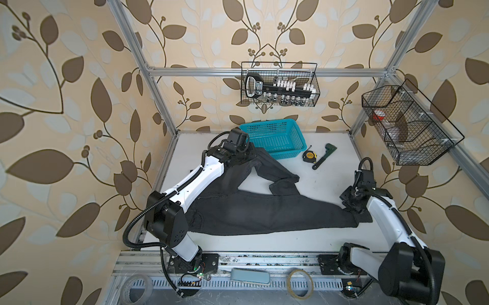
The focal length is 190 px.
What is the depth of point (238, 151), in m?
0.67
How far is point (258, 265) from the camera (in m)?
0.76
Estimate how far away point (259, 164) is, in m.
0.81
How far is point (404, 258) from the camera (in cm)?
40.1
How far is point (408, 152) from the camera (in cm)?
63.9
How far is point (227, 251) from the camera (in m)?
0.79
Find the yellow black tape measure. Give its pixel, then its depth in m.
(309, 156), 1.072 m
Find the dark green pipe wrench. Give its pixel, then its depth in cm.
(329, 148), 112.8 cm
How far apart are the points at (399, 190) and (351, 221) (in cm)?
28.7
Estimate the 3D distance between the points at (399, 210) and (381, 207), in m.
0.49
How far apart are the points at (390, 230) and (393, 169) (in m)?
0.58
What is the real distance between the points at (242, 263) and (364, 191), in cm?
54.7
